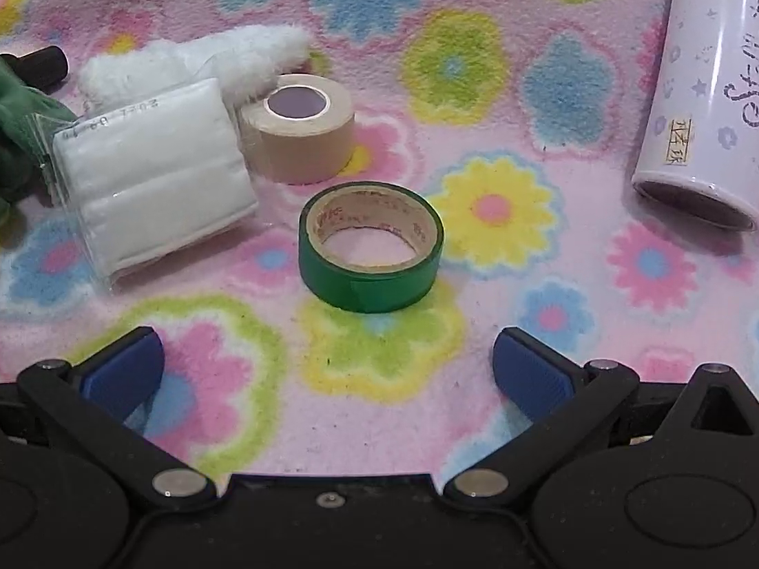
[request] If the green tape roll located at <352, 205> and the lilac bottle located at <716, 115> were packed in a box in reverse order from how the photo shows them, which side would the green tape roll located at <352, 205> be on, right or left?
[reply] right
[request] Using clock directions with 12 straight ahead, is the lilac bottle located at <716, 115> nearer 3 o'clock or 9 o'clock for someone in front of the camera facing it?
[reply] 9 o'clock
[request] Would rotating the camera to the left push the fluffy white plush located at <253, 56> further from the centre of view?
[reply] no
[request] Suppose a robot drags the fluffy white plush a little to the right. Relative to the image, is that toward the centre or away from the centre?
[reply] toward the centre
